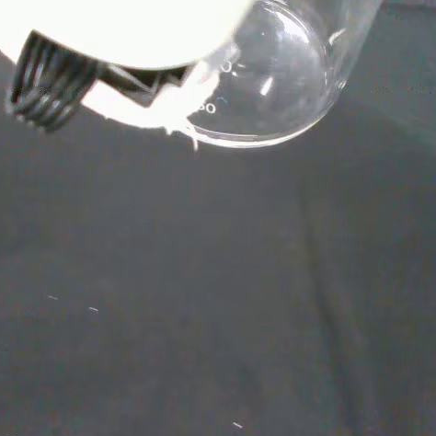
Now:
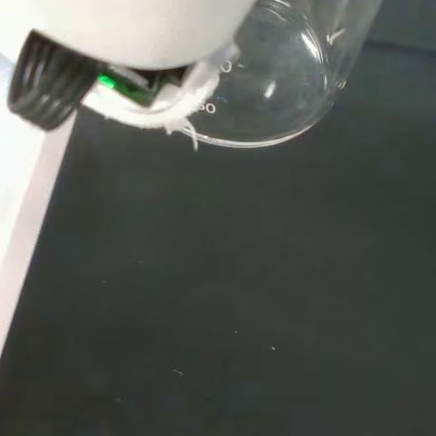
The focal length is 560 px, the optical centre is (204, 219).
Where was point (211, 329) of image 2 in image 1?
[24, 297]
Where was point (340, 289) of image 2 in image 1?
[168, 240]
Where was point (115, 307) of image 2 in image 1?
out of view
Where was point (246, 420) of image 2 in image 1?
[59, 384]
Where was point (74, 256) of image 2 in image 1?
out of view
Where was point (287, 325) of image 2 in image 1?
[109, 282]
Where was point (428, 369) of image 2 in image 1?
[255, 308]
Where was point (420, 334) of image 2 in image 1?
[249, 274]
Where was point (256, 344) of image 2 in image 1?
[73, 306]
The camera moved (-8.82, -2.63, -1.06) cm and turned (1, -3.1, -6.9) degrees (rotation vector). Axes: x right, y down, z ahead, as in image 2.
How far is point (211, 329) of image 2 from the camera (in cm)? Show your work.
In image 1: (24, 297)
Lens distortion: small
Without the rotation = (24, 297) rotated by (-1, 3.1, 6.9) degrees = (48, 286)
Shift in x = 48 - 211 = -163 px
Pixels from centre = 48 - 204 = -156 px
Depth = (focal length * move right - pixels from centre * move ahead) / shift = (560 * (-8.82) - (-156) * (-1.06)) / (-163) = (-4939.2 - 165.36) / (-163) = -5104.56 / (-163) = 31.3 cm
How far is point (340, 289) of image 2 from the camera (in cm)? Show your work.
In image 1: (168, 240)
Lens distortion: small
Without the rotation = (168, 240) rotated by (-1, 3.1, 6.9) degrees = (195, 247)
Shift in x = 195 - 340 = -145 px
Pixels from centre = 195 - 204 = -9 px
Depth = (focal length * move right - pixels from centre * move ahead) / shift = (560 * (-8.82) - (-9) * (-1.06)) / (-145) = (-4939.2 - 9.54) / (-145) = -4948.74 / (-145) = 34.1 cm
